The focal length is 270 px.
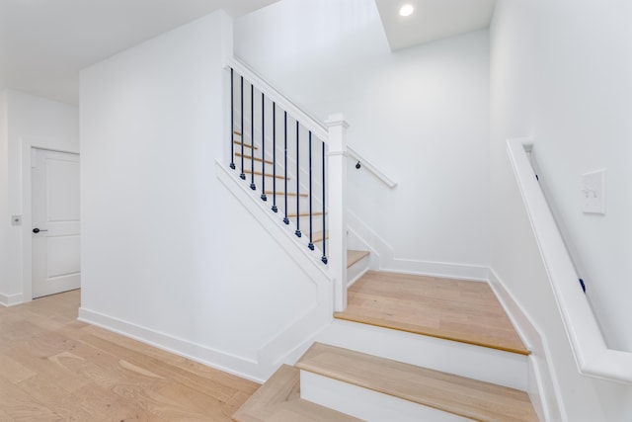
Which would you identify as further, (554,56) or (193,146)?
(193,146)

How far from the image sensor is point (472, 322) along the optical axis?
4.85 feet

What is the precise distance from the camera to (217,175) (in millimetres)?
2002

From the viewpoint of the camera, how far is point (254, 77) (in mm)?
1937

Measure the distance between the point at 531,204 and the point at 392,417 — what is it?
1.07 meters

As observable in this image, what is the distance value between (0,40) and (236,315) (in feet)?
9.89

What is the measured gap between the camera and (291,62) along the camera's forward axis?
297 centimetres

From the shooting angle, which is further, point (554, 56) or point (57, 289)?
point (57, 289)

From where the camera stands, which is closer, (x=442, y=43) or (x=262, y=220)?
(x=262, y=220)

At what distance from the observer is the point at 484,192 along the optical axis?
2.24 metres

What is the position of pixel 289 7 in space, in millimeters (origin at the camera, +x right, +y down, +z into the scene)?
(-289, -2249, 3023)

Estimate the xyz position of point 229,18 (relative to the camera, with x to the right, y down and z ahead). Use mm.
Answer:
(-654, -1456, 2068)

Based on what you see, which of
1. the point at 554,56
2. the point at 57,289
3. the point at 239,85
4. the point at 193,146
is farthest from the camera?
the point at 57,289

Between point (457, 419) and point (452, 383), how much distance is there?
0.16 m

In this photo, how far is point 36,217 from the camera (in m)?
3.44

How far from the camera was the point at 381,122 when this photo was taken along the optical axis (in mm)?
2582

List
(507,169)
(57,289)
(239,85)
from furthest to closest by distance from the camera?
(57,289) > (239,85) > (507,169)

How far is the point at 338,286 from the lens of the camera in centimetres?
160

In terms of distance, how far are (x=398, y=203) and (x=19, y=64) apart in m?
3.93

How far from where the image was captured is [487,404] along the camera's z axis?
1109 mm

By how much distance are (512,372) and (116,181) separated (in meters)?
3.22

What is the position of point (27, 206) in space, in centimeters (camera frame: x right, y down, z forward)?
(-352, -6, 333)

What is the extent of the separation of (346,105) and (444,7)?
105cm
